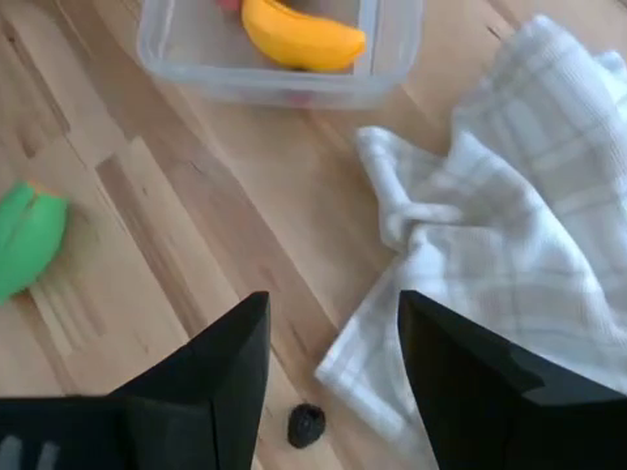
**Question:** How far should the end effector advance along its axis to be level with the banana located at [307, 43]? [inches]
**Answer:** 8.5

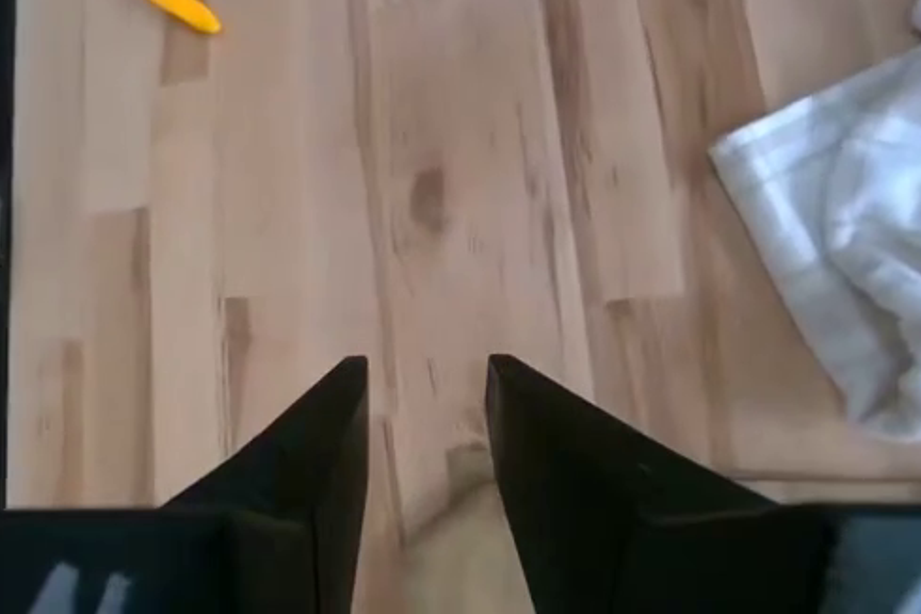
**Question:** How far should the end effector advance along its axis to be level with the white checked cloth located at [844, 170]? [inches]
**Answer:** 5.7

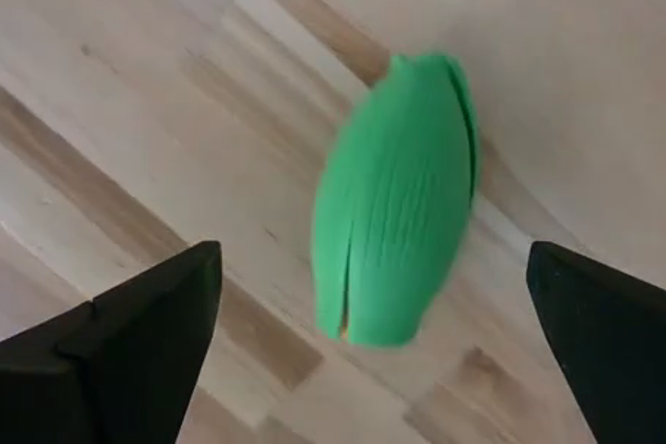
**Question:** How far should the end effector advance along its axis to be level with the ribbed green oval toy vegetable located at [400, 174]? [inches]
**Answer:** 1.7

